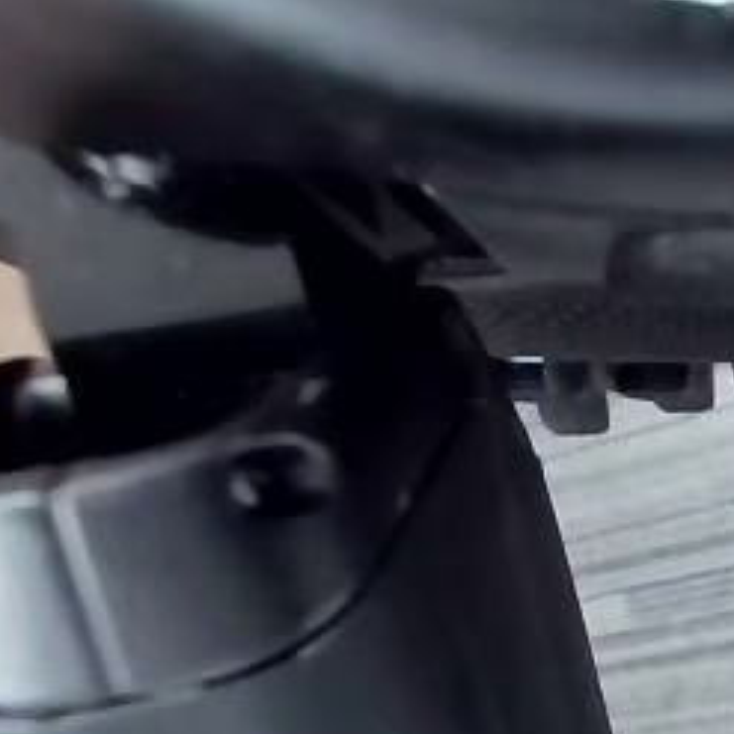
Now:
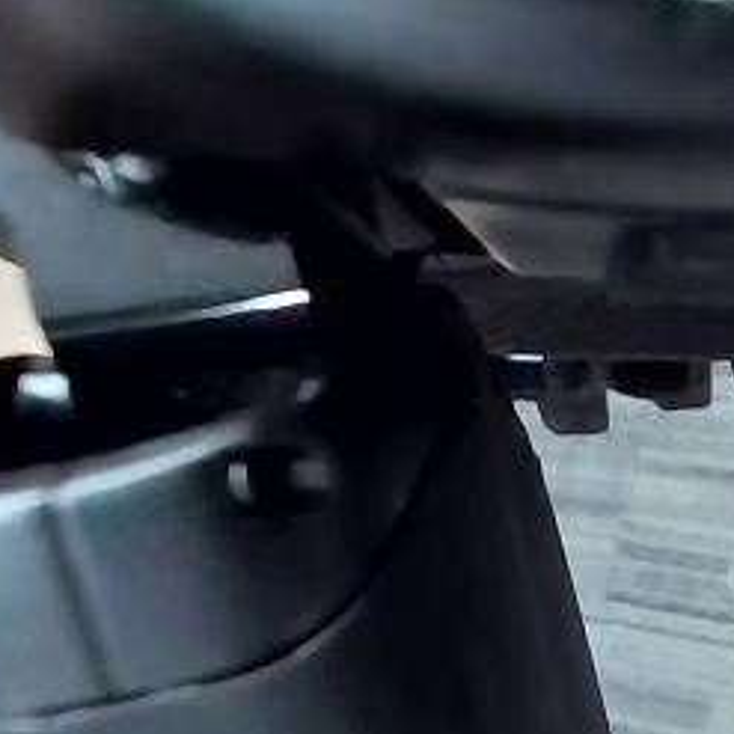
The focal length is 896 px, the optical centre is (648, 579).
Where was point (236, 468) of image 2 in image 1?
on the gripper
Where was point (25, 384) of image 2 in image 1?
on the gripper
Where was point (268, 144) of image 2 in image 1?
on the gripper
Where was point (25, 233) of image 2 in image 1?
on the gripper
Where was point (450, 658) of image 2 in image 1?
on the gripper
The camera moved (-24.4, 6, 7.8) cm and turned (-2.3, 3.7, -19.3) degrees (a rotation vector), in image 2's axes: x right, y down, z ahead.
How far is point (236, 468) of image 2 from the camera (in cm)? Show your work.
In image 1: it moves with the camera, so can't triangulate
Depth ~ 4.8 cm
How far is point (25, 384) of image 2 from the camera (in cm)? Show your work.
In image 1: it moves with the camera, so can't triangulate
Depth ~ 5.6 cm
